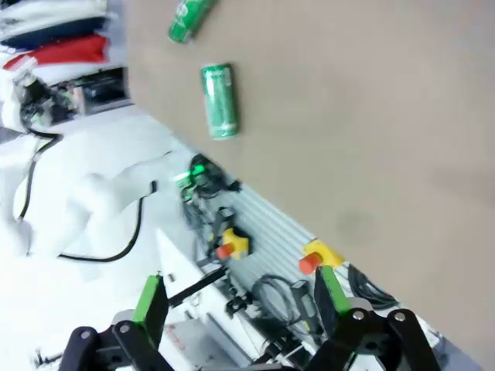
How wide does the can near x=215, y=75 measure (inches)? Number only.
2.0
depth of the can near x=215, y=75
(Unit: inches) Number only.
17.4
